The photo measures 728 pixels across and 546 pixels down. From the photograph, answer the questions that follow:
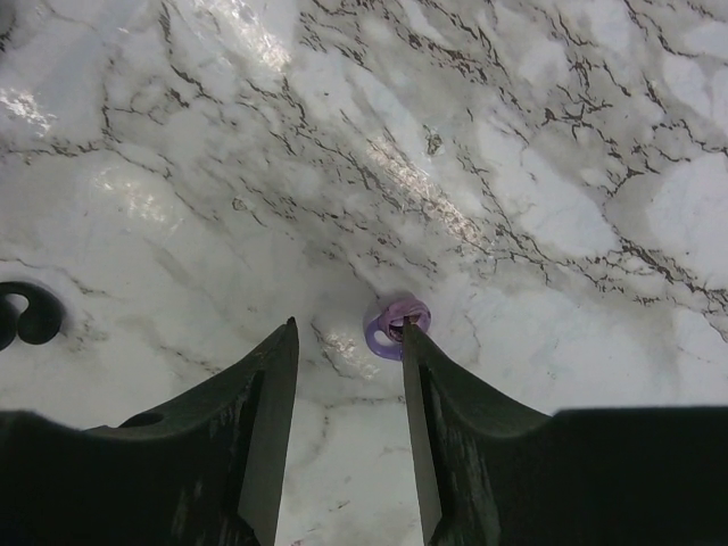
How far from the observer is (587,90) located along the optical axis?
6.17 inches

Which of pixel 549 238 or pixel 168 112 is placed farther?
pixel 549 238

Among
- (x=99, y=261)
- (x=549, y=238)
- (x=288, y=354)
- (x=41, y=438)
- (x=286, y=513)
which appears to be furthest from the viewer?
(x=286, y=513)

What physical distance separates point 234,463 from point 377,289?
0.10 m

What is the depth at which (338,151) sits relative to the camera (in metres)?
0.15

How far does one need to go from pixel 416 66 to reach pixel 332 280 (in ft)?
0.26

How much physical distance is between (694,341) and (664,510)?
0.21 metres

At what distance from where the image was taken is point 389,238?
0.16m

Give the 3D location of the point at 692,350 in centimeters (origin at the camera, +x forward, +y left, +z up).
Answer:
(20.0, -14.7, -3.4)

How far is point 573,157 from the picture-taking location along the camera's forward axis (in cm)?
16.3

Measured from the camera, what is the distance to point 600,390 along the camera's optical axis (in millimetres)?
199

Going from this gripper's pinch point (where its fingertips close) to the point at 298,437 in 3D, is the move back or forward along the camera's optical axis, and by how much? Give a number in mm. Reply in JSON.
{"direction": "forward", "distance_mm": 34}

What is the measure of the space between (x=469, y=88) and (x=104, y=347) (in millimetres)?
157

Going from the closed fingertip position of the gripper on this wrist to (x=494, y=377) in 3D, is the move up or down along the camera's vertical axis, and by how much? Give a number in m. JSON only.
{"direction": "down", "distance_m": 0.023}

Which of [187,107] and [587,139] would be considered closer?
[187,107]

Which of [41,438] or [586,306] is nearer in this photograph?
[41,438]

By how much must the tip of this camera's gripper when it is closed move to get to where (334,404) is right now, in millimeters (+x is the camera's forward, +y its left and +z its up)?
(32, 7, -33)

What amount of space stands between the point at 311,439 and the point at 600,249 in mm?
140

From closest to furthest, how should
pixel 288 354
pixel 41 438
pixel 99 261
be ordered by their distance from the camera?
pixel 41 438
pixel 288 354
pixel 99 261

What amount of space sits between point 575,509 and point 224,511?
58 mm

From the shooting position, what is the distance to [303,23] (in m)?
0.14

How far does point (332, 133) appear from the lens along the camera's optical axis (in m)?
0.15

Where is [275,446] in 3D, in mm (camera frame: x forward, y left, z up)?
(111, 23, -43)

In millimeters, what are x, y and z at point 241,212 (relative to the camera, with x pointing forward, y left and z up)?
(152, 43, 22)

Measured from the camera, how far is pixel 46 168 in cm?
13.9

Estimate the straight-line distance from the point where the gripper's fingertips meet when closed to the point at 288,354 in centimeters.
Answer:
2.6

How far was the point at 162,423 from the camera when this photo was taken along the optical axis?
70 millimetres
